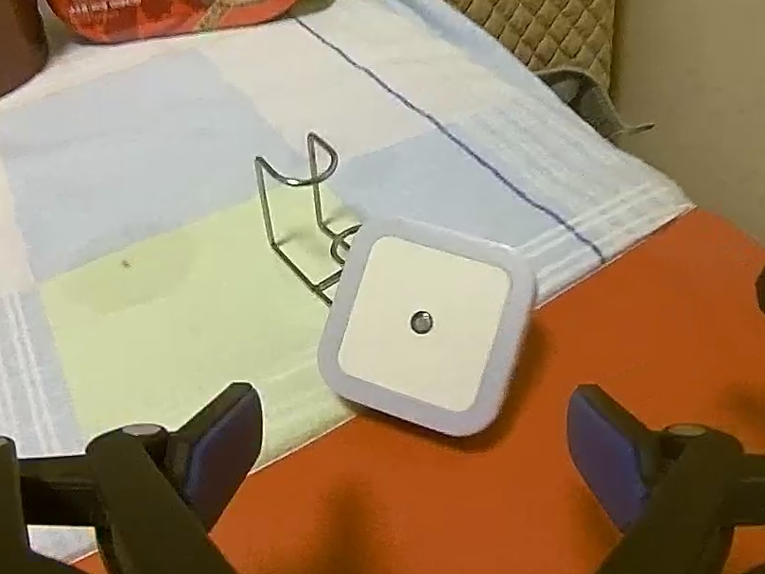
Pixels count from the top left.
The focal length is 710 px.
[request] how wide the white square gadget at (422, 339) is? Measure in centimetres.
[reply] It measures about 6.3 centimetres.
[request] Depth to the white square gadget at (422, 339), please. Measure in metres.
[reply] The white square gadget at (422, 339) sits about 0.226 metres away.
